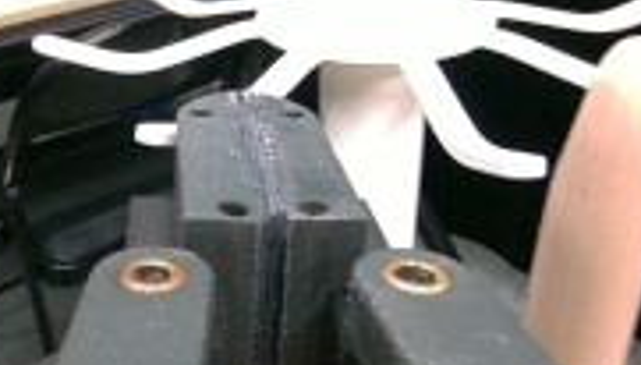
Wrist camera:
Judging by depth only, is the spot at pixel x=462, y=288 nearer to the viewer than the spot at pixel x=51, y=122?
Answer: Yes
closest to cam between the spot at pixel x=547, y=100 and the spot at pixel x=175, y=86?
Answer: The spot at pixel x=175, y=86
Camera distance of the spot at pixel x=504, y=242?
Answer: 67.7 inches
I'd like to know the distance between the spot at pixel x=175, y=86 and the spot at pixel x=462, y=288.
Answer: 45.9 inches
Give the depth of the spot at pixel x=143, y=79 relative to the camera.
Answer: 44.3 inches
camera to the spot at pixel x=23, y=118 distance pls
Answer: 38.7 inches
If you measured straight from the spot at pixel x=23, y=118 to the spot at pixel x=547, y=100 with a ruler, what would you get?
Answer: 37.1 inches
